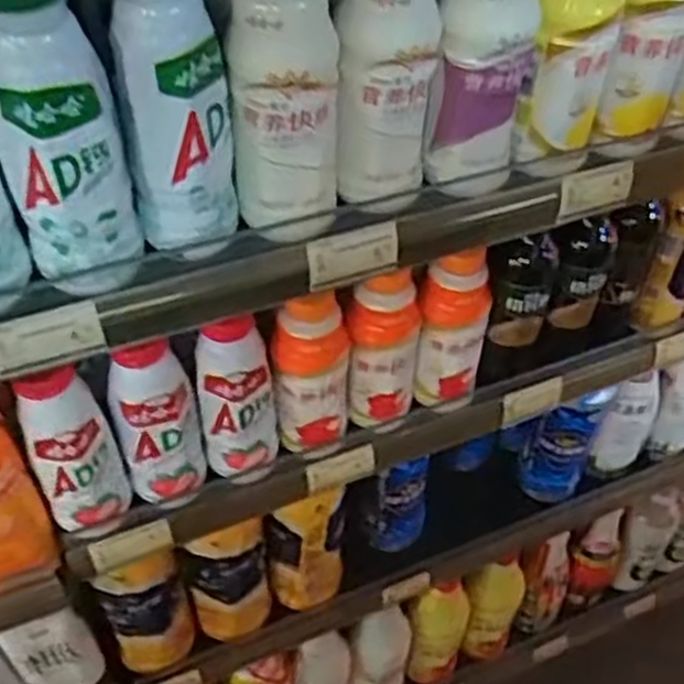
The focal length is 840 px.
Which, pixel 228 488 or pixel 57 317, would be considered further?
pixel 228 488

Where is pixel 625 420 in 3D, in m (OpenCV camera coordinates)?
(0.359, 0.099, 1.043)

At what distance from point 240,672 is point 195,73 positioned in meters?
0.804

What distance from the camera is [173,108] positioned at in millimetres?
469

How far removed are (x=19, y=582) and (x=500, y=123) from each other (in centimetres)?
54.7

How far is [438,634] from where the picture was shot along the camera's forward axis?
3.997 ft

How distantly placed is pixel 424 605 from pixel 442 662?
14.9 cm

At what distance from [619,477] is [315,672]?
488mm

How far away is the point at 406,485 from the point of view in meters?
0.992

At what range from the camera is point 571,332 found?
82.2 cm

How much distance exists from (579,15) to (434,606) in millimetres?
869

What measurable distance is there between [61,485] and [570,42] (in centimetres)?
48.9

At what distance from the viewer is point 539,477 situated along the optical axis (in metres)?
1.103

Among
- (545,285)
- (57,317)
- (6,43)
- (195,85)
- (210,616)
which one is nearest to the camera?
(6,43)

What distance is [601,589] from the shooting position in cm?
134.7

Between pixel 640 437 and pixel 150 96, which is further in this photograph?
pixel 640 437

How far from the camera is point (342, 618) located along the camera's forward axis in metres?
1.056

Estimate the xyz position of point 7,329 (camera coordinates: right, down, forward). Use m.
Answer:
(-0.197, -0.008, 0.509)

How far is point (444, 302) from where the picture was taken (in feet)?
2.335

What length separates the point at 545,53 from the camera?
0.547 metres

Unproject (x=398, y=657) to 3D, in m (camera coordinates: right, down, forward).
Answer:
(0.083, 0.456, 1.224)

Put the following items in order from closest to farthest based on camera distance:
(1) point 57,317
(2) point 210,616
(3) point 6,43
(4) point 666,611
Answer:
(3) point 6,43, (1) point 57,317, (2) point 210,616, (4) point 666,611
